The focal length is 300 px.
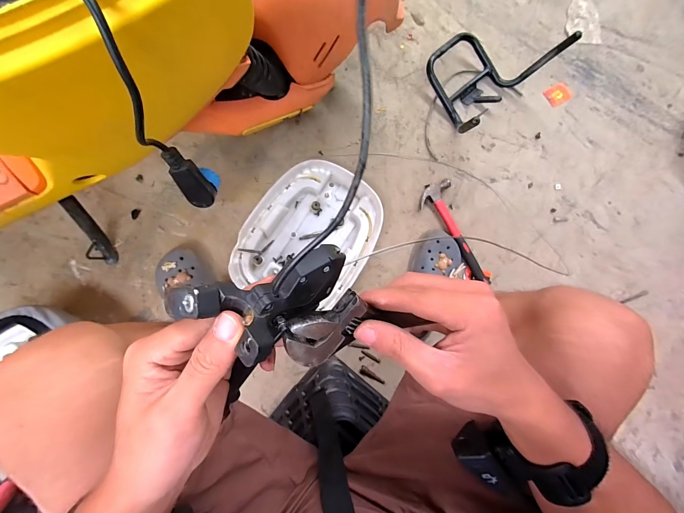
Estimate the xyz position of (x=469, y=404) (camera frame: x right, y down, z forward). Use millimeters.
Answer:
(80, 93, 189)

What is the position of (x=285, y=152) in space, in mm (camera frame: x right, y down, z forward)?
(-140, -255, 739)

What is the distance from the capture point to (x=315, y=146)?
74.7cm

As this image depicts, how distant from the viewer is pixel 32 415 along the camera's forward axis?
21.5 centimetres

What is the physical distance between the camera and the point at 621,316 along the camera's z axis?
26.4cm

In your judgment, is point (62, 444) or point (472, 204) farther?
point (472, 204)

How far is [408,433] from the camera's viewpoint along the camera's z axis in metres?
0.34

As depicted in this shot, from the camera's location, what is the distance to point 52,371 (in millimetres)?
226

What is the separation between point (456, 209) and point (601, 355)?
0.55 m

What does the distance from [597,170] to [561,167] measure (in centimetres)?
10.3

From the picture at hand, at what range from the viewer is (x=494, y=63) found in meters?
0.82

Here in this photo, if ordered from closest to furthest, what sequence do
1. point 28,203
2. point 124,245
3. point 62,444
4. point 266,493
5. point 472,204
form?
point 62,444 < point 266,493 < point 28,203 < point 124,245 < point 472,204

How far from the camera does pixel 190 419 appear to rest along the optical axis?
0.516 feet

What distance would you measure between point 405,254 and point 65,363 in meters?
0.63

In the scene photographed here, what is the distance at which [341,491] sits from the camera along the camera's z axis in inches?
13.47

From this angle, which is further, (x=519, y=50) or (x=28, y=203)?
(x=519, y=50)

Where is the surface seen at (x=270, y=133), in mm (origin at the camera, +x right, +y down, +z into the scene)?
(-175, -299, 732)

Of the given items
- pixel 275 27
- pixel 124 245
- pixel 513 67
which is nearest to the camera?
pixel 275 27

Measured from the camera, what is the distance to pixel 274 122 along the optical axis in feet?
1.88

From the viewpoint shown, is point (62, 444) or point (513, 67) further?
point (513, 67)

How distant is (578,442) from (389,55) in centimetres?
88.2

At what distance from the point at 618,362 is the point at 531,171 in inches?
26.48

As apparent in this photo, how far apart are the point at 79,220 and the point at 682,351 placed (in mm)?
1432
